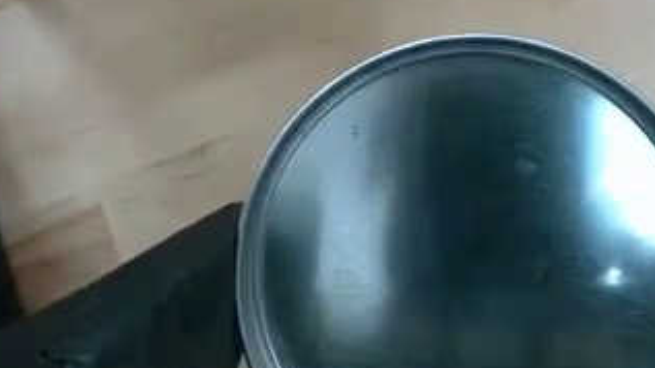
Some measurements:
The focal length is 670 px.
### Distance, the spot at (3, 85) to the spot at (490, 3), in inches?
Estimated: 6.0 inches.

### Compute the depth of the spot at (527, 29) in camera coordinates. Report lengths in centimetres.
Roughly 18.4 centimetres from the viewpoint.

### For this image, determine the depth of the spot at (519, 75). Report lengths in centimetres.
Somewhere near 9.0 centimetres.

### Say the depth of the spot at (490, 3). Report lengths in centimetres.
Roughly 18.5 centimetres.

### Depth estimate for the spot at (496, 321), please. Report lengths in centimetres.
Estimated at 8.9 centimetres.

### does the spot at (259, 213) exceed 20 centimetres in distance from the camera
No.

